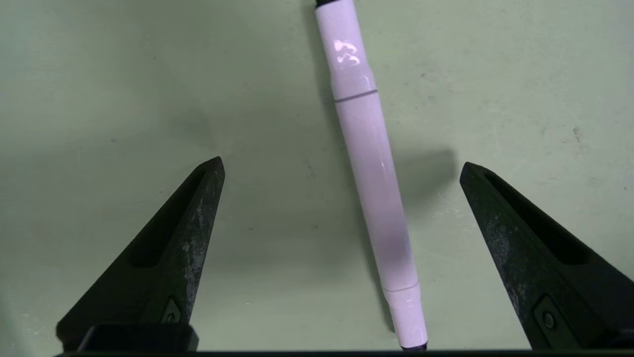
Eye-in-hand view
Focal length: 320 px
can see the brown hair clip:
no
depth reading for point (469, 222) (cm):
13.9
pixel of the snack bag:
not in the image
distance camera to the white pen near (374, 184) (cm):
11.9
